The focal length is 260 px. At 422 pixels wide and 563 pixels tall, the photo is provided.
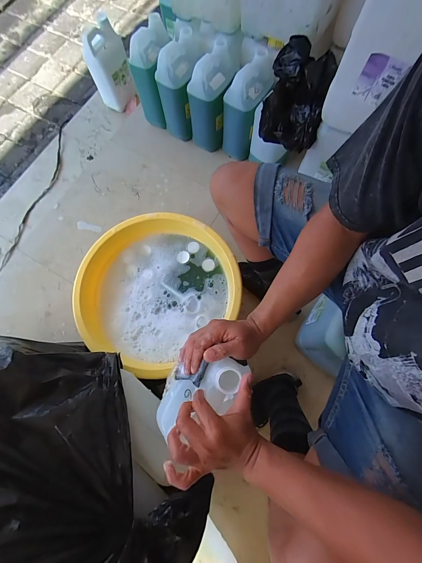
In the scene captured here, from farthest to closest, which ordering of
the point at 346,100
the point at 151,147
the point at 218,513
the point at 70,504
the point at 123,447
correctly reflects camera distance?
1. the point at 151,147
2. the point at 218,513
3. the point at 346,100
4. the point at 123,447
5. the point at 70,504

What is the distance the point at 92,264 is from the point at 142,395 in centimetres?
43.5

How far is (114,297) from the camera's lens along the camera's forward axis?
32.38 inches

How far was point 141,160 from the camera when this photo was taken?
1.096 metres

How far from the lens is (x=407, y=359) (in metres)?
0.281

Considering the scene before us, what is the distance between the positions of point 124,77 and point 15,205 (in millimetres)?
829

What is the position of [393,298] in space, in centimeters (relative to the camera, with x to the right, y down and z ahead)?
(24.7, 2.3, 34.5)

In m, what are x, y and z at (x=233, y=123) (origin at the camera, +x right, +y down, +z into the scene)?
(0.082, -0.568, 0.919)

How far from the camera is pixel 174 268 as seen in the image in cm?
83.6

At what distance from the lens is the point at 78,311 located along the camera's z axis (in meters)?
0.786

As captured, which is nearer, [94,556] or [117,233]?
[94,556]

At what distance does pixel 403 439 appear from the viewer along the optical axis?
1.198 feet

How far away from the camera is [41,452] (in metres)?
0.440

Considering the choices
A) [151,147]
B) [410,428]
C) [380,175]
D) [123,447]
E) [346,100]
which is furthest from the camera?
[151,147]

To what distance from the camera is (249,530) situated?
29.38 inches

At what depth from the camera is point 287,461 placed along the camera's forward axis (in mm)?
342

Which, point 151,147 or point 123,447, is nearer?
point 123,447

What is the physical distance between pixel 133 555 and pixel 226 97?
3.754 ft

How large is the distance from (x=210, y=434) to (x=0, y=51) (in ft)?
9.183

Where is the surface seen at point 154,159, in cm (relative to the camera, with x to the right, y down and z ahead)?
(-24.6, -52.6, 110.4)

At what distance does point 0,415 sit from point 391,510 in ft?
1.929

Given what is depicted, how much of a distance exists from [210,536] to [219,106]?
4.427 ft
